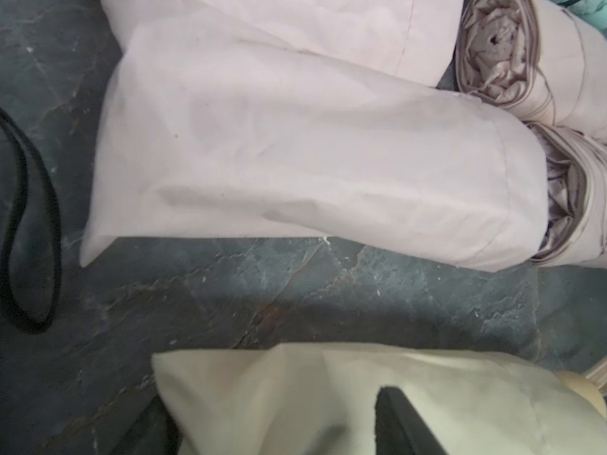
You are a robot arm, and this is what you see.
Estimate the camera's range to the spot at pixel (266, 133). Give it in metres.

0.107 metres

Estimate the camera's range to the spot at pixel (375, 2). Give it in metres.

0.160 metres

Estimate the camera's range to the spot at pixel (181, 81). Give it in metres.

0.097 metres

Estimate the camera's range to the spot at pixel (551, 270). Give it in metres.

0.239 metres

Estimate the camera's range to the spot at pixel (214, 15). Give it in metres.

0.110 metres

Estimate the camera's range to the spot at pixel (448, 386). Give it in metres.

0.132 metres

